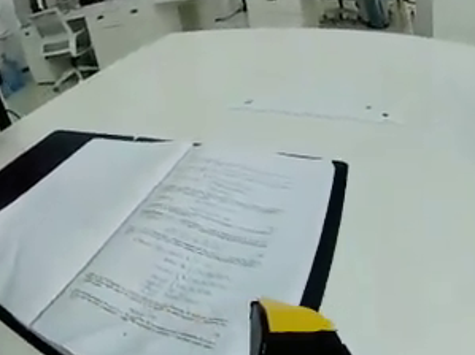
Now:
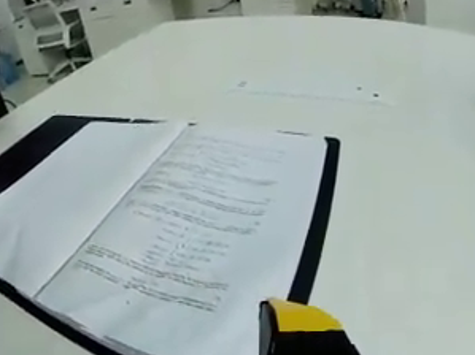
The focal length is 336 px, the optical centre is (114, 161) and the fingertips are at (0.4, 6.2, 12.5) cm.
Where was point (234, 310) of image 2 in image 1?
[232, 348]
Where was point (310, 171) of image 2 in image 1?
[317, 198]
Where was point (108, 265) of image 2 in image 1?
[106, 295]
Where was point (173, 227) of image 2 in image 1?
[174, 256]
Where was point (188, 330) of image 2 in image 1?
out of view
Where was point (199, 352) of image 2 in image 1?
out of view
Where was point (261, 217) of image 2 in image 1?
[265, 249]
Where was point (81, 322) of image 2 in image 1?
[77, 354]
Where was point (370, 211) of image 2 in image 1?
[378, 240]
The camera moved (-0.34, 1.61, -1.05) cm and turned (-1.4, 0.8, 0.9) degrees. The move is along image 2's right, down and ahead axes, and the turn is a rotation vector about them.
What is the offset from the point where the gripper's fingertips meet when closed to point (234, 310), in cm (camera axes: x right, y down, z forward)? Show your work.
In image 1: (232, 348)
Lens distortion: too large to triangulate
Estimated depth: about 20.2 cm
Right of the camera: about 8.1 cm
Down from the camera: about 10.2 cm
Offset = (right, down, depth) - fingertips = (8.1, 10.2, 20.2) - (0.4, 6.2, 12.5) = (7.7, 4.0, 7.7) cm
Would the fingertips close on that exact spot? no
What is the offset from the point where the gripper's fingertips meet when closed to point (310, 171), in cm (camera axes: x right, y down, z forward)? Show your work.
In image 1: (317, 198)
Lens distortion: too large to triangulate
Estimated depth: about 29.9 cm
Right of the camera: about 19.8 cm
Down from the camera: about 1.1 cm
Offset = (right, down, depth) - fingertips = (19.8, 1.1, 29.9) - (0.4, 6.2, 12.5) = (19.4, -5.1, 17.4) cm
Would the fingertips close on that exact spot? no
